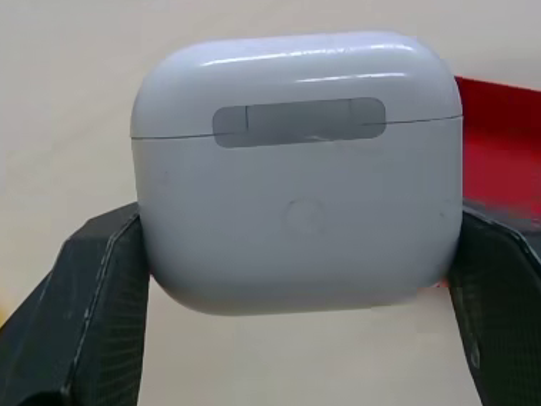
From the image, the width of the white case is estimated at 5.0cm.
